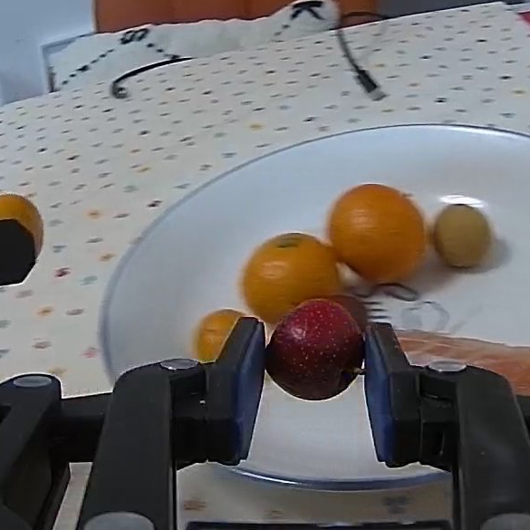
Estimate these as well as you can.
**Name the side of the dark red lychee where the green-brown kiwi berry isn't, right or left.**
Left.

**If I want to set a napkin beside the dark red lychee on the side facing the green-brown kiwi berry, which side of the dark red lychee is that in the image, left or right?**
Right.

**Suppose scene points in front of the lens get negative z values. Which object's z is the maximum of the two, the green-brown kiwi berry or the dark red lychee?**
The dark red lychee.

